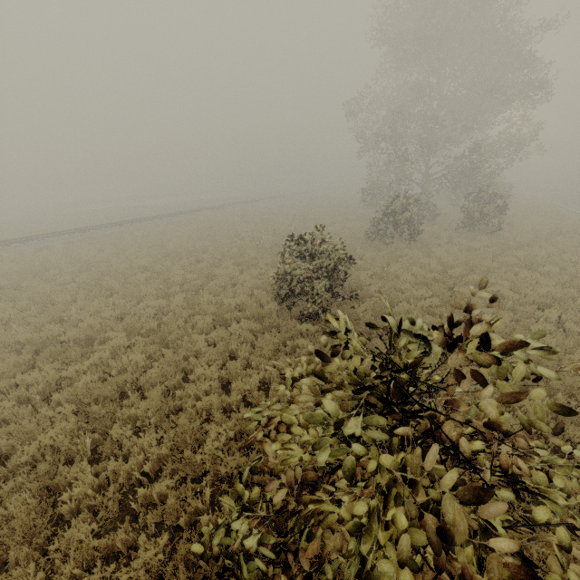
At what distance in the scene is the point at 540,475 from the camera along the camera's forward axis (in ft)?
7.34

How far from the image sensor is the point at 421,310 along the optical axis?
960 cm

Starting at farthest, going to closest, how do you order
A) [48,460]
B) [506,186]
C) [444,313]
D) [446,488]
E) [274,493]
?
[506,186]
[444,313]
[48,460]
[274,493]
[446,488]

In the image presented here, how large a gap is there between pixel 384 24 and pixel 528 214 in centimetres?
1925

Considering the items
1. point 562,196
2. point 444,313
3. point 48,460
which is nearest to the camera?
point 48,460

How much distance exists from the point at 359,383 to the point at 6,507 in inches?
229

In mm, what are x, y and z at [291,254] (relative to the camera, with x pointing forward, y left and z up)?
(8922, -42, 1101)

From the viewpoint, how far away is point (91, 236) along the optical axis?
78.8ft

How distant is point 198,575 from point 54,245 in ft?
83.7

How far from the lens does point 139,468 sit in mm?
5059

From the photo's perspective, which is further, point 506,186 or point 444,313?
point 506,186

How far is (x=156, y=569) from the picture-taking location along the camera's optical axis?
3604 millimetres

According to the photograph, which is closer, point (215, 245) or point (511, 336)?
point (511, 336)

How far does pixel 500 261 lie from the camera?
13617 millimetres

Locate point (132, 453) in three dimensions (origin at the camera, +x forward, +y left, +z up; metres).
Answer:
(5.15, 2.79, -2.90)

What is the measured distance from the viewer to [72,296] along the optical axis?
12.3 meters

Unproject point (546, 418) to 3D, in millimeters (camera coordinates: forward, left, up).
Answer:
(5520, -4873, -2441)

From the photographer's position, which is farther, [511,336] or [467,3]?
[467,3]

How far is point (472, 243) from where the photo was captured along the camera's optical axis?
1638 cm

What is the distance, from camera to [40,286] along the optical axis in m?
13.2

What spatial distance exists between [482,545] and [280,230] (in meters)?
22.6

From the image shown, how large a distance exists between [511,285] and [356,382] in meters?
11.9
